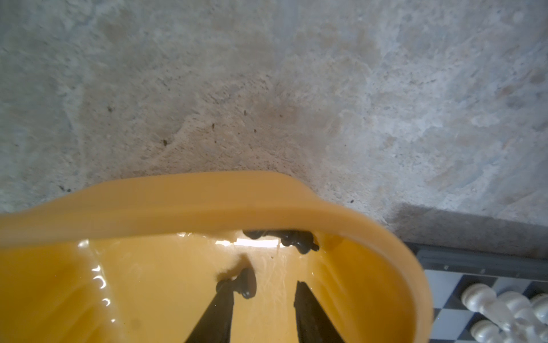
The gripper lines up with the yellow tray near <117, 257> by moving to the left.
Which way the yellow tray near <117, 257> moves to reach the chessboard near <455, 268>, left or right in the image: right.
